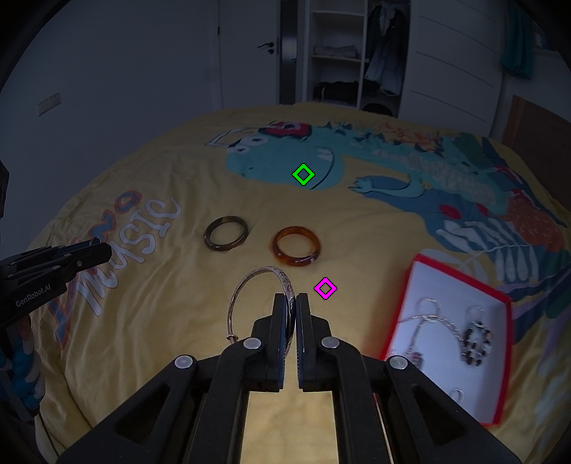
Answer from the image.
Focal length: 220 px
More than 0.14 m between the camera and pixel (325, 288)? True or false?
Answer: True
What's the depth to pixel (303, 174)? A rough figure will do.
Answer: About 0.49 m
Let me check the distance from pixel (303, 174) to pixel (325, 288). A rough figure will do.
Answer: About 0.30 m
